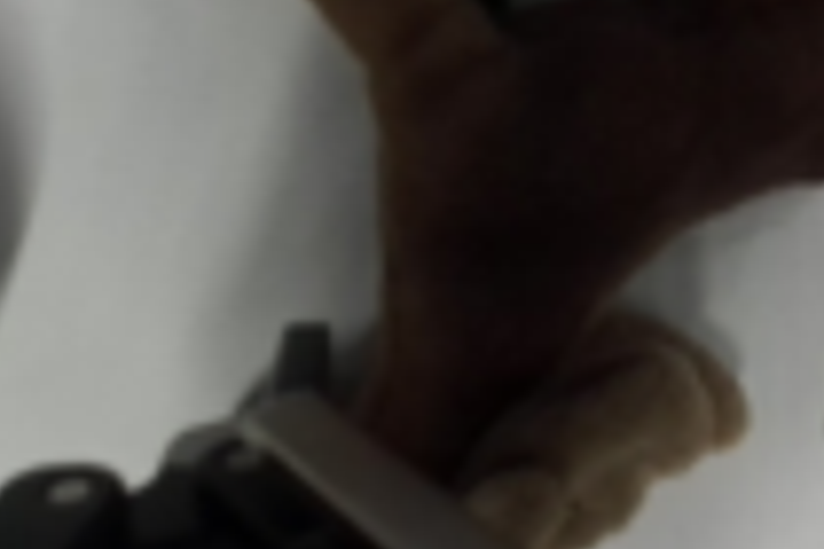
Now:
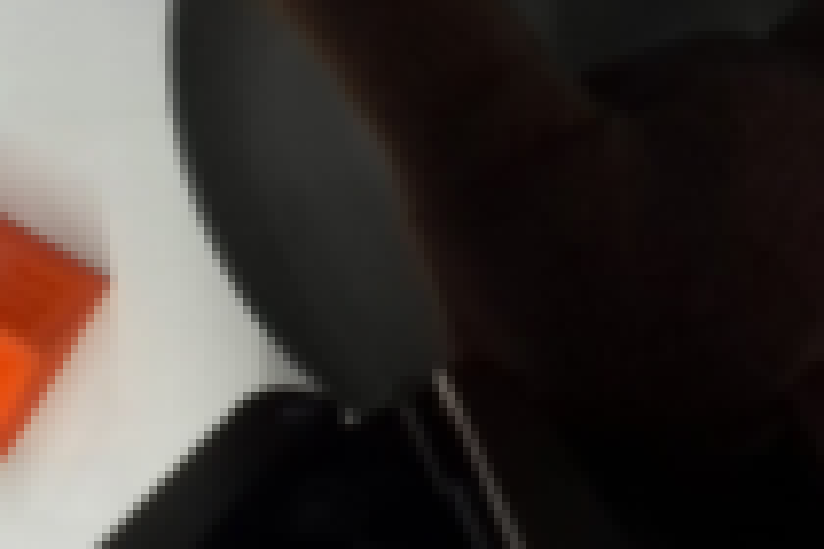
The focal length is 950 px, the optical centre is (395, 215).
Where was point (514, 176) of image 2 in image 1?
moved
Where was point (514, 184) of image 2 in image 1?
moved
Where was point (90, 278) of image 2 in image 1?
out of view
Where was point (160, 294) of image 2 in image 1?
out of view
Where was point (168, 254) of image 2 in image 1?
out of view
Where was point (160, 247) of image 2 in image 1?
out of view
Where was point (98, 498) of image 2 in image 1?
out of view
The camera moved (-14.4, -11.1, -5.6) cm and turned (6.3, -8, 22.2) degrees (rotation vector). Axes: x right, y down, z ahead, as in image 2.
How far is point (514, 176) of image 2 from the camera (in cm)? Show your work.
Same point in image 1: it moved, so can't triangulate
Estimated depth ≈ 11.4 cm
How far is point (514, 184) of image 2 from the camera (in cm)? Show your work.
Same point in image 1: it moved, so can't triangulate
Estimated depth ≈ 11.3 cm
